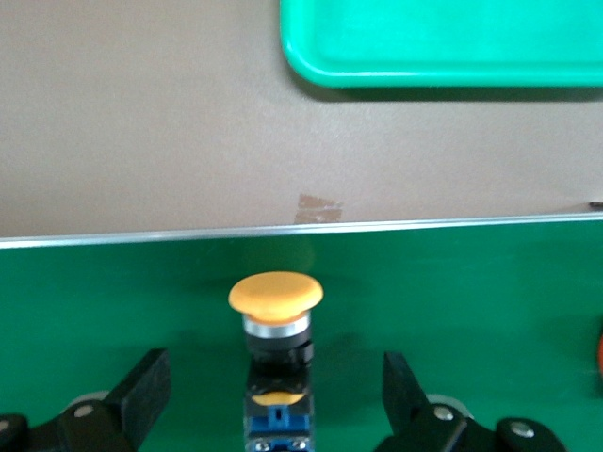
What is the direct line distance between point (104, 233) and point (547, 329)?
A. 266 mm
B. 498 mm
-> A
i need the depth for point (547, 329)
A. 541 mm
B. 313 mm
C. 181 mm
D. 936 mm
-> C
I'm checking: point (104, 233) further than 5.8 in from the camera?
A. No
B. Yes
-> B
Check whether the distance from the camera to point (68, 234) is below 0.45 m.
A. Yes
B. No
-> A
